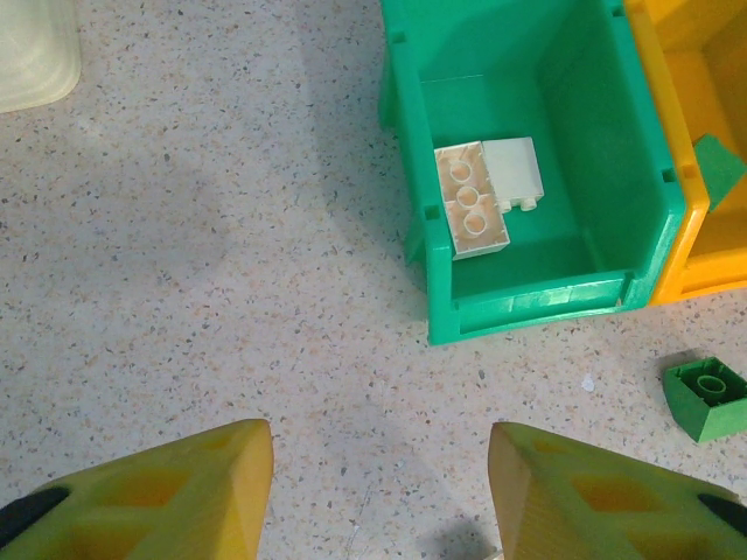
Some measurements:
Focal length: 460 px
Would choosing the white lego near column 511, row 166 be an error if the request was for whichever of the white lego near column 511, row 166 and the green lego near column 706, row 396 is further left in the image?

No.

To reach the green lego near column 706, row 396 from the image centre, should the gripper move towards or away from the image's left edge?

Away from.

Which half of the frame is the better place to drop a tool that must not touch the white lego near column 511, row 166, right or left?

Left.

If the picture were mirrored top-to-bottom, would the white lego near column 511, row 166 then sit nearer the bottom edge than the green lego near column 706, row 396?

Yes.

